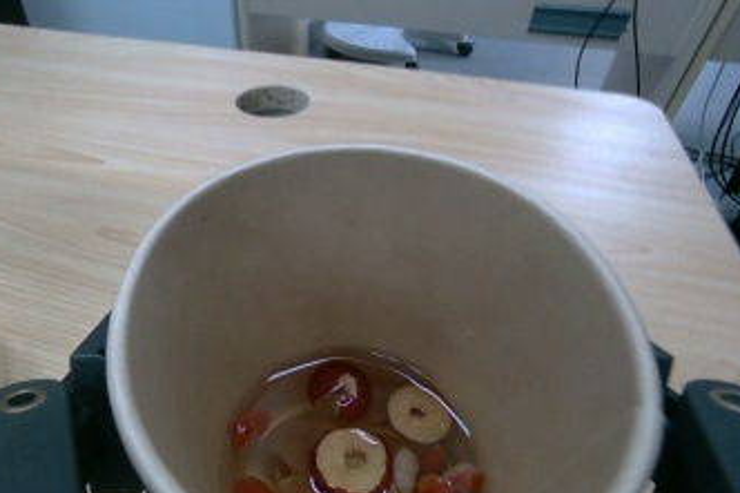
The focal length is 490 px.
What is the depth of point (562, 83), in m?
1.727
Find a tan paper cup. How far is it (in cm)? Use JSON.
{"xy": [368, 248], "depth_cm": 11.7}
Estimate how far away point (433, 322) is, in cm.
12.2
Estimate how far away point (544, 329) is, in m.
0.088
